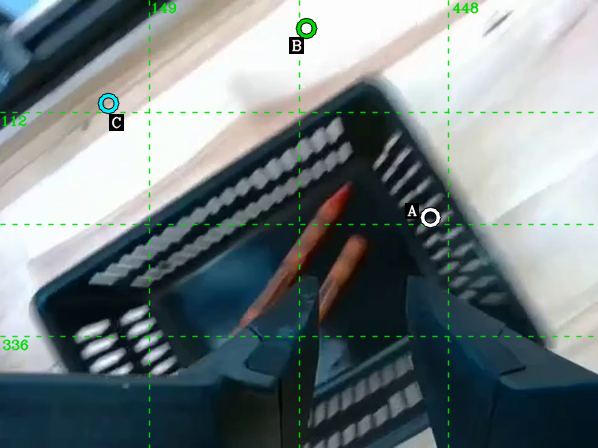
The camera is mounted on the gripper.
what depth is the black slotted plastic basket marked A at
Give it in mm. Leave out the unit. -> 157
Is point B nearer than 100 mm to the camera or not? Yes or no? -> no
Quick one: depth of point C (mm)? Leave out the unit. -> 219
